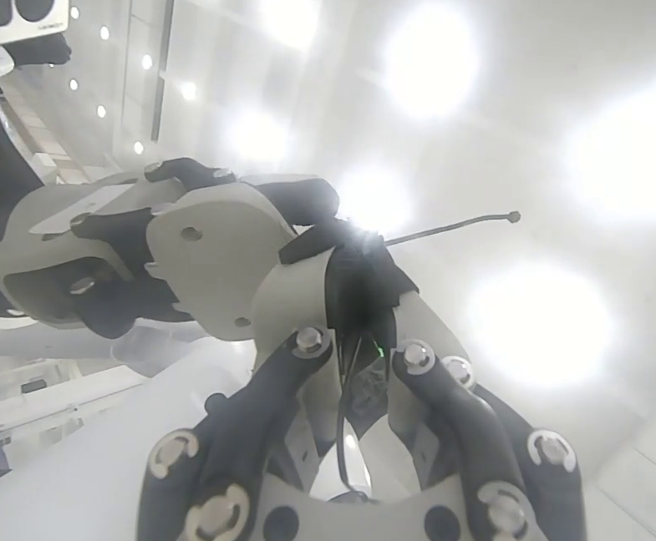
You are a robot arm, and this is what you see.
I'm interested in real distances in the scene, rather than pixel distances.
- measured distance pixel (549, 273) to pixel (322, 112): 226 centimeters.
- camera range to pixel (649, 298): 186 centimeters.
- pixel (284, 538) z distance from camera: 6 centimeters.
